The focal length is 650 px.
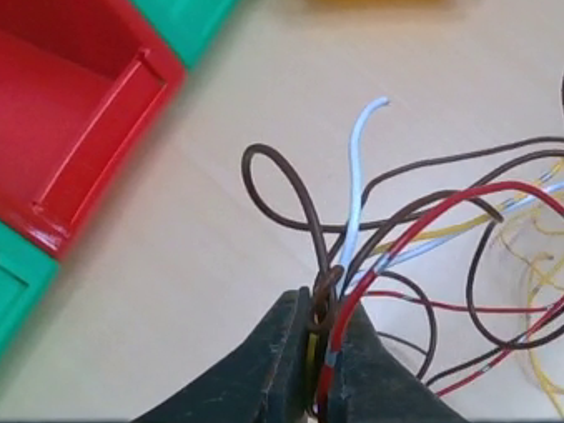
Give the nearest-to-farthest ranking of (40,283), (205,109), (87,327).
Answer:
(40,283) < (87,327) < (205,109)

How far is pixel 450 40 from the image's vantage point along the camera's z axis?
412 millimetres

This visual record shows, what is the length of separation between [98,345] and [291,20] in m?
0.23

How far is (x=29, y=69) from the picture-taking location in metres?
0.38

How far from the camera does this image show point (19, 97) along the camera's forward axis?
0.37 meters

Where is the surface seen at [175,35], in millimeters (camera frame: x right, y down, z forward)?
(-54, -91, 347)

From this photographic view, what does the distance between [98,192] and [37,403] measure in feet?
0.34

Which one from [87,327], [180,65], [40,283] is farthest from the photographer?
[180,65]

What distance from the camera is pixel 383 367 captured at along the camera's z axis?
0.10 meters

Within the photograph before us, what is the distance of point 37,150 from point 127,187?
0.05 metres

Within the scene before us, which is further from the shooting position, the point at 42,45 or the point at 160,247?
the point at 42,45

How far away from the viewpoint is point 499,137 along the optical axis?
1.259 feet

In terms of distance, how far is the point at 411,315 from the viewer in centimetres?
33.5

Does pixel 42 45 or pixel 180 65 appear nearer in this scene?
pixel 180 65

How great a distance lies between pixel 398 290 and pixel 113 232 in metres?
0.15

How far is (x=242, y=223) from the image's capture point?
353 mm

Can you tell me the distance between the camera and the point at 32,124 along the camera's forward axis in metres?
0.37

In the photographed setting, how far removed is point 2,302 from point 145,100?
11.9 cm

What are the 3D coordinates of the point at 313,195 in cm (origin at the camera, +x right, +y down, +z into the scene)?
(1.8, -0.9, 36.2)

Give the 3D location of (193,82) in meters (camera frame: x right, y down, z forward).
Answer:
(-0.050, -0.075, 0.389)

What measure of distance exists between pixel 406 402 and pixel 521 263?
0.29 m

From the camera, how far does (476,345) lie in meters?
0.33
